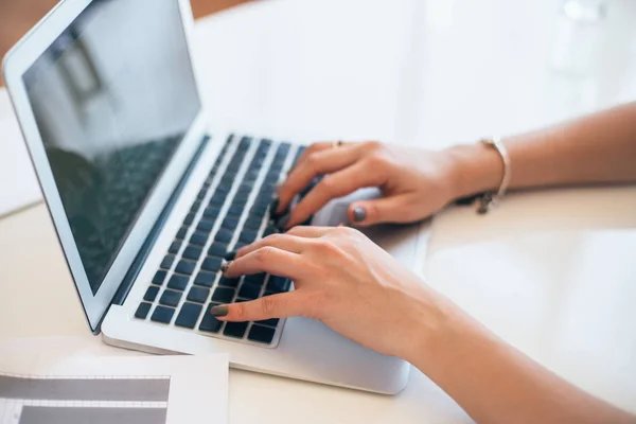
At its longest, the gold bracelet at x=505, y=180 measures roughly 0.076 m.
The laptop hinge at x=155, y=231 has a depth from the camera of 0.934 m.
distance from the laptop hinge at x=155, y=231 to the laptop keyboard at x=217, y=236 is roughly 0.059 m
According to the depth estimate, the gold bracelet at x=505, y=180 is 1.011 m from the camera.
